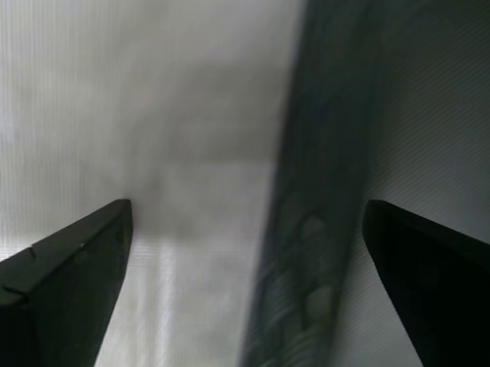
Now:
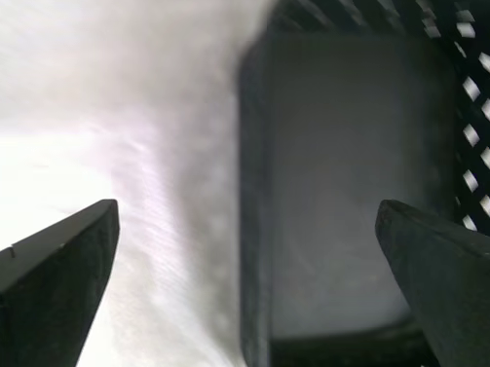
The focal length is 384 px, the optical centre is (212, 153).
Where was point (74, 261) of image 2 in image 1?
on the gripper
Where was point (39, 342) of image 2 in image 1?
on the gripper
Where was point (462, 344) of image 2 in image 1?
on the gripper
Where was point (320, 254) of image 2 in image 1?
out of view
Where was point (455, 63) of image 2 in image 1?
out of view
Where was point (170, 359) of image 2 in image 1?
out of view
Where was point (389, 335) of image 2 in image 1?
out of view
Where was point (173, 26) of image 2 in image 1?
out of view
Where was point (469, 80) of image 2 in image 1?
out of view
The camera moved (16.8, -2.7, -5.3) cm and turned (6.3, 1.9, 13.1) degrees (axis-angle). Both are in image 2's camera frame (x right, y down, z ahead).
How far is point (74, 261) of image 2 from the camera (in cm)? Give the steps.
Match in image 1: it moves with the camera, so can't triangulate
Estimated depth ~ 7.9 cm
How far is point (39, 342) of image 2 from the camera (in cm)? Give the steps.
Match in image 1: it moves with the camera, so can't triangulate
Estimated depth ~ 6.7 cm
